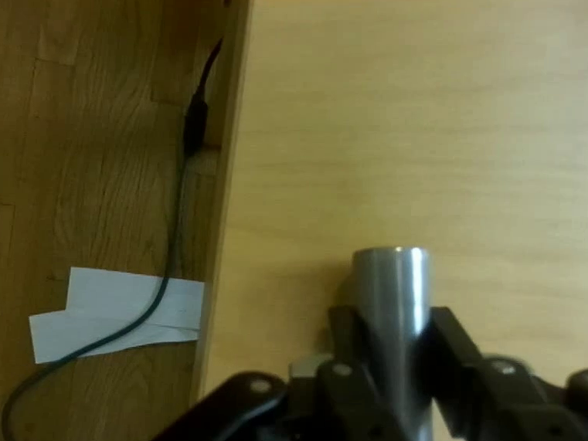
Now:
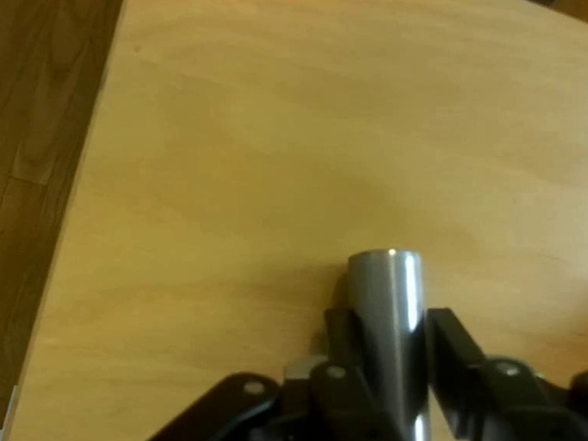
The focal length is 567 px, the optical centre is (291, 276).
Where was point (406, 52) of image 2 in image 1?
out of view
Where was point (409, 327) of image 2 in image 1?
moved
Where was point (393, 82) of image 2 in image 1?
out of view
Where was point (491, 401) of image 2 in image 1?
on the gripper
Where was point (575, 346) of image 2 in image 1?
out of view
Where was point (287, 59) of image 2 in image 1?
out of view
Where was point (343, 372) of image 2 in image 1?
on the gripper
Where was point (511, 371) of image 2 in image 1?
on the gripper
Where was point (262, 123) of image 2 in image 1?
out of view
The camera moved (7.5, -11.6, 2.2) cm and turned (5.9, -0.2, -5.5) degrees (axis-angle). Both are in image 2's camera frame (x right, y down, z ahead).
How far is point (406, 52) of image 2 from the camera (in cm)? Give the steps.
In image 1: out of view, so can't triangulate
Depth: about 18.8 cm
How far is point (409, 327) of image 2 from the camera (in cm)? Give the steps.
In image 1: it moved, so can't triangulate
Depth: about 15.5 cm
